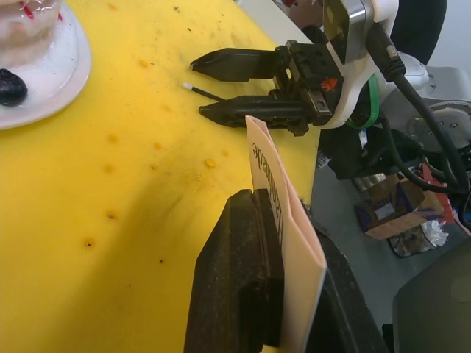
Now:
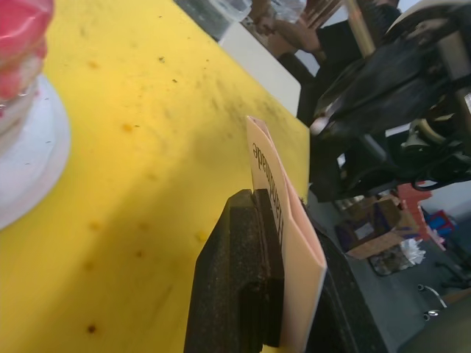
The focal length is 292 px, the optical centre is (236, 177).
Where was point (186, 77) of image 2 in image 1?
[200, 27]
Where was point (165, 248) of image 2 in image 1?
[177, 166]
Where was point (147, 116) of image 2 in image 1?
[162, 56]
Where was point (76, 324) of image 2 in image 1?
[98, 209]
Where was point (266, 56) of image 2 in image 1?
[284, 20]
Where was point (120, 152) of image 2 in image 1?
[136, 82]
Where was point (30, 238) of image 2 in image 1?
[58, 138]
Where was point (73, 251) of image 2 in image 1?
[95, 154]
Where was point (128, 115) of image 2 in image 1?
[144, 52]
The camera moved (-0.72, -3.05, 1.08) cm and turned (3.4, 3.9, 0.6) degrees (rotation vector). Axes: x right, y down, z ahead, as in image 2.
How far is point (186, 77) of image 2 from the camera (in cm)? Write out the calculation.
In image 1: (200, 27)
Lens distortion: small
Corrected for the turn = (200, 27) rotated by (-3.4, -3.9, -0.6) degrees = (179, 47)
Disparity in y = 47 - 77 = -30 px
Pixels from centre = 47 - 177 = -130 px
Depth = (focal length × move down - pixels from centre × move ahead) / disparity = (292 × (-3.05) - (-130) × 1.08) / (-30) = (-890.6 - (-140.4)) / (-30) = -750.2 / (-30) = 25.0 cm
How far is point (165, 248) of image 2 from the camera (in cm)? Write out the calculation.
In image 1: (177, 166)
Lens distortion: small
Corrected for the turn = (177, 166) rotated by (-3.4, -3.9, -0.6) degrees = (156, 184)
Disparity in y = 184 - 248 = -64 px
Pixels from centre = 184 - 177 = 7 px
Depth = (focal length × move down - pixels from centre × move ahead) / disparity = (292 × (-3.05) - 7 × 1.08) / (-64) = (-890.6 - 7.56) / (-64) = -898.16 / (-64) = 14.0 cm
